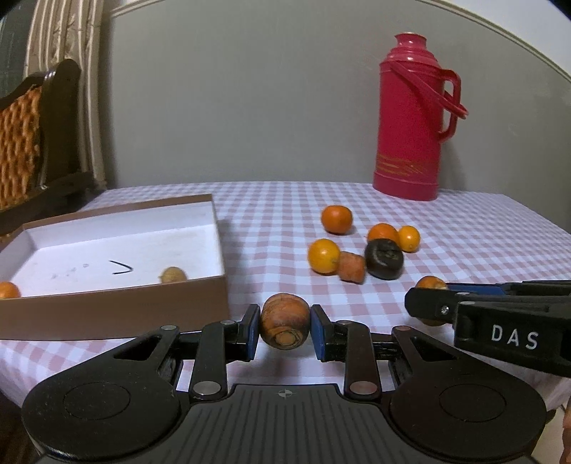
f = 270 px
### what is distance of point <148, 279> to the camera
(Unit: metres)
About 0.244 metres.

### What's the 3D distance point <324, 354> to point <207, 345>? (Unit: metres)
About 0.048 metres.

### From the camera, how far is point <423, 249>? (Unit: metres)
About 0.307 metres.

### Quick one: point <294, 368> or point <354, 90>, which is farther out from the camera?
Point <354, 90>.

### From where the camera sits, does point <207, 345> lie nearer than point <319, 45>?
Yes.

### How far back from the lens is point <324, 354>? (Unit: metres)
About 0.103 metres.

